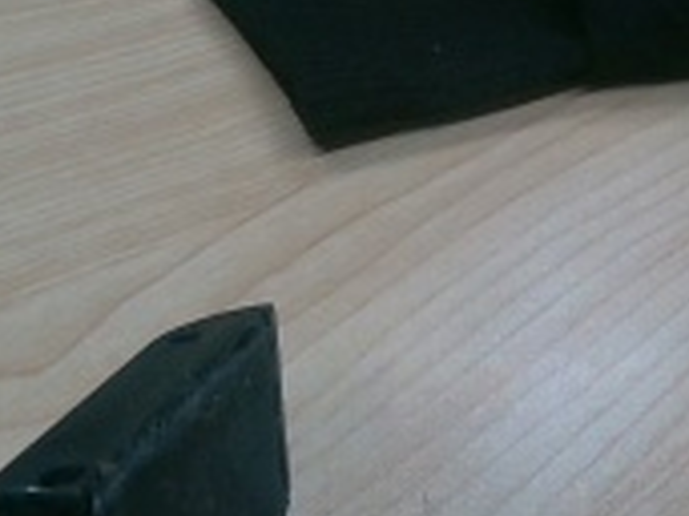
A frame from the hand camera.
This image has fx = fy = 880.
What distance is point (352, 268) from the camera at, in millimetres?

165 millimetres

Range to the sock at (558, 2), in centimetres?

21.2 centimetres

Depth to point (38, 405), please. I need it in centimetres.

14.8 centimetres

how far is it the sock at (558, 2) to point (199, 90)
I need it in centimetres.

8.7 centimetres

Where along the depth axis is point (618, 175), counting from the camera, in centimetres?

18.1 centimetres

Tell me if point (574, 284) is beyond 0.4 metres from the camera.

no

